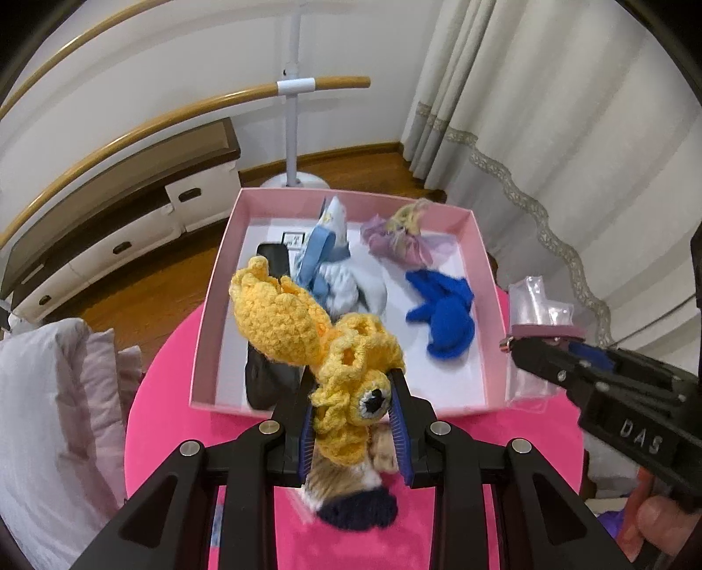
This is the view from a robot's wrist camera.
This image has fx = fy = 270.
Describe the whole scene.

A black gripper holds a yellow crocheted toy above a bright pink round surface. Behind it is a pale pink box with a white inside, holding a bright blue item, a light blue and white item, a purple and yellow bundle and something black. Around it are a wooden floor, pale curtains, a low cabinet with drawers and wooden rails along the wall.

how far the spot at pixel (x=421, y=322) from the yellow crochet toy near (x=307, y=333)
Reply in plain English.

About 229 mm apart.

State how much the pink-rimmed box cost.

Can't tell from the photo.

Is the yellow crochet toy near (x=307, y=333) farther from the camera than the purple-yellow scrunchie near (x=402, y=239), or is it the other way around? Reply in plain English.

Looks like the purple-yellow scrunchie.

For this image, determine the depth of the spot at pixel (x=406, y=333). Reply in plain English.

Roughly 299 mm.

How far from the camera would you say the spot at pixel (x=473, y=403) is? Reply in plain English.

Around 277 mm.

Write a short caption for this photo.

Gripper holding a crocheted toy

